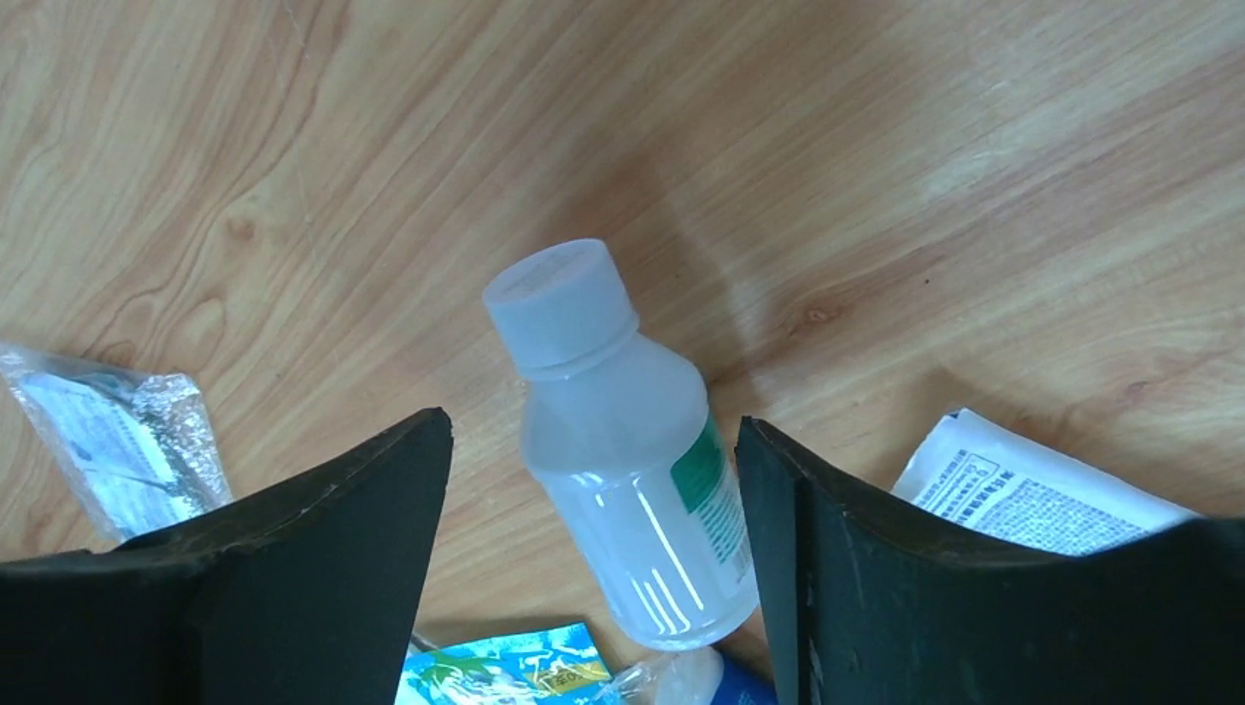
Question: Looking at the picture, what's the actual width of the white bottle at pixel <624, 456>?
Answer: 4.0cm

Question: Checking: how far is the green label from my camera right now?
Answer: 13.5cm

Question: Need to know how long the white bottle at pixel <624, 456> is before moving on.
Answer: 9.9cm

